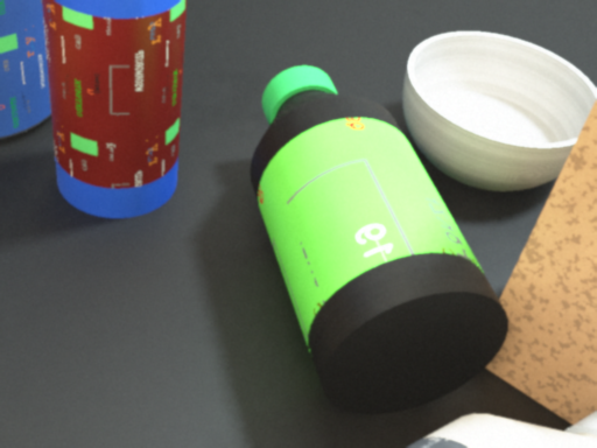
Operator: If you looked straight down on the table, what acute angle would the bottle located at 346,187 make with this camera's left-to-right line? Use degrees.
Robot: approximately 74°
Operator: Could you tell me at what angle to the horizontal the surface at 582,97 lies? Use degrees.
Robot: approximately 87°
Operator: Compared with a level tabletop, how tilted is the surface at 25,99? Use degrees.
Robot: approximately 90°
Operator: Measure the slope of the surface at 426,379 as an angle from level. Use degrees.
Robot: approximately 90°
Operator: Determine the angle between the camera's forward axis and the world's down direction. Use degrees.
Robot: approximately 47°
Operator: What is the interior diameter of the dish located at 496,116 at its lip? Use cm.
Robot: approximately 8 cm
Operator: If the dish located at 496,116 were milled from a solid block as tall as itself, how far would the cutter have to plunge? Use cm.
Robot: approximately 3 cm
